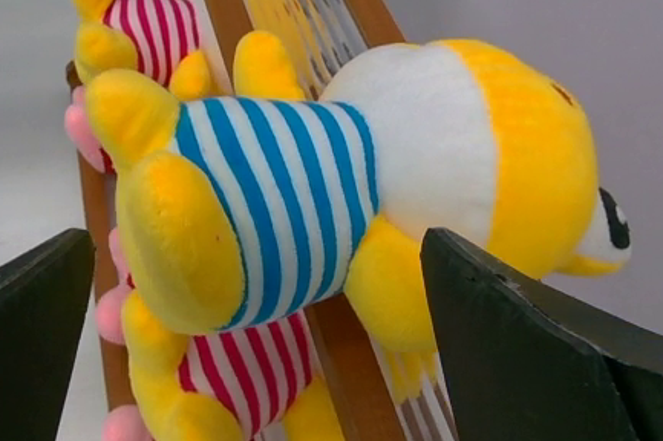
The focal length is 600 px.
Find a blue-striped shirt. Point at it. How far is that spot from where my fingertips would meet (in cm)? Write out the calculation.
Where the fingertips would meet: pixel (257, 242), depth ≈ 14.9 cm
Blue-striped shirt: pixel (288, 167), depth ≈ 18.3 cm
Ahead = object depth - fingertip depth = 18.3 - 14.9 = 3.4 cm
Right of the fingertips ≈ 0.9 cm
Down from the fingertips ≈ -1.8 cm
Distance = √(ahead² + right² + down²) = √(3.4² + 0.9² + (-1.8)²) = 4.0 cm
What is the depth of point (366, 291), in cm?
18.7
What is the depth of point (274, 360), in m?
0.28
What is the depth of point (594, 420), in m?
0.07
